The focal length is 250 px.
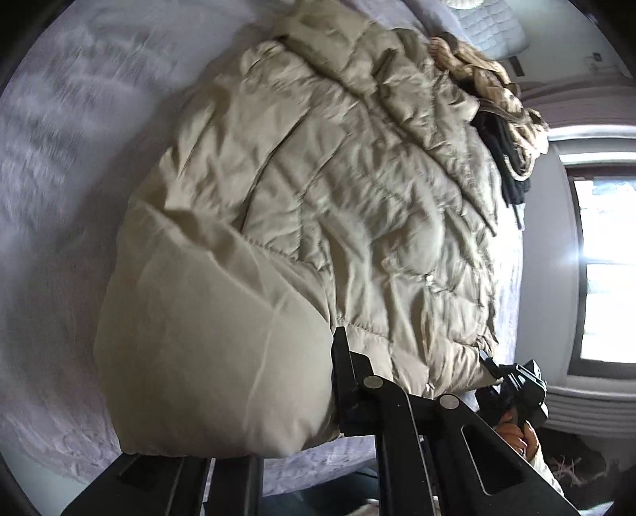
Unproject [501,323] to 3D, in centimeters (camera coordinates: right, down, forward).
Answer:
(53.6, 16.4, 56.2)

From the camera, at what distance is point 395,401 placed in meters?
0.064

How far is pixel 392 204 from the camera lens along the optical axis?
0.204 metres

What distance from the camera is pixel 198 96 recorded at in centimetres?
12.5

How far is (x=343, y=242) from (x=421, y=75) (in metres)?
0.311

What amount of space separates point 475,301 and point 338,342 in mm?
327

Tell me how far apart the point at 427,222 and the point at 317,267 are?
13.9 cm

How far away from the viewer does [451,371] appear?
26.1cm

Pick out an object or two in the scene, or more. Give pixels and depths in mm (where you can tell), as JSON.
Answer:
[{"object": "bright window", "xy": [604, 270]}, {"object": "beige quilted puffer jacket", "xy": [358, 191], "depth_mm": 183}, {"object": "lilac plush bed cover", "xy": [47, 159]}]

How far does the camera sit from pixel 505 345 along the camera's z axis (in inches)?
23.51

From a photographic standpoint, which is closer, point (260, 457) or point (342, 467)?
point (260, 457)

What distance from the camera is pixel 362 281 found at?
17.8cm

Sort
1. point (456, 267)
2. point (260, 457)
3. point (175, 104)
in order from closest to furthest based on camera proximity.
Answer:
point (260, 457) → point (175, 104) → point (456, 267)

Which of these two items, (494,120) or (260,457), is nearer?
(260,457)

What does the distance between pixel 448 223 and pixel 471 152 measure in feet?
0.552

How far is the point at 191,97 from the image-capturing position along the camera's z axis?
13.1 cm

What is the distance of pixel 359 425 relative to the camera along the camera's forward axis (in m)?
0.063

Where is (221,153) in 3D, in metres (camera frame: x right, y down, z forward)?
(-0.058, -0.067, 0.122)
